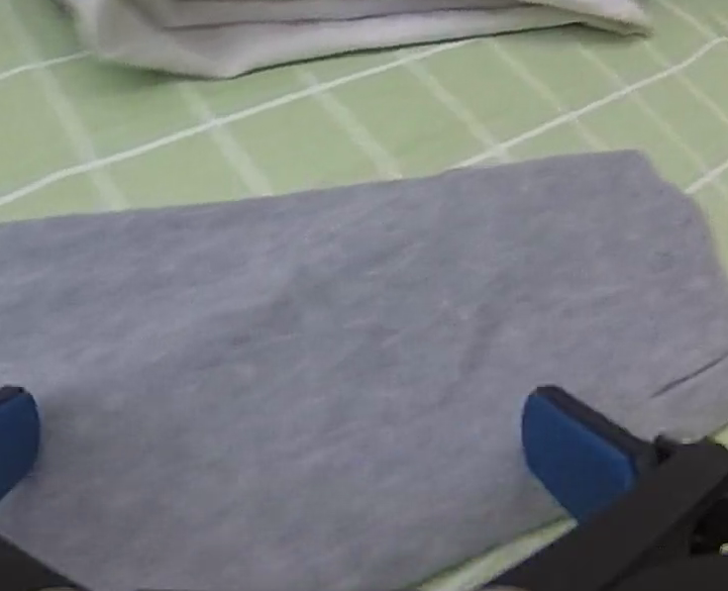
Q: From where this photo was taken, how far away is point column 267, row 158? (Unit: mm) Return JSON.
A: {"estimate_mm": 212}
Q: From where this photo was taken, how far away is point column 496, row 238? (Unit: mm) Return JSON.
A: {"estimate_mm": 200}
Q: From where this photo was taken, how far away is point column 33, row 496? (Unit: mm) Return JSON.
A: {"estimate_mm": 141}
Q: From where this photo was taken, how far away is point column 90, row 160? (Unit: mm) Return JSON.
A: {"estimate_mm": 198}
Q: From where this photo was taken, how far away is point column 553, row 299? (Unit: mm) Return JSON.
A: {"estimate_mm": 196}
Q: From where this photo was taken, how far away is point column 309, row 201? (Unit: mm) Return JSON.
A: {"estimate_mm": 199}
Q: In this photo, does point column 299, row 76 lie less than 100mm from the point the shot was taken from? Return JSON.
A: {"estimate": false}
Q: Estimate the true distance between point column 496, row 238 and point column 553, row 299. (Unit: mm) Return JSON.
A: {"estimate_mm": 22}
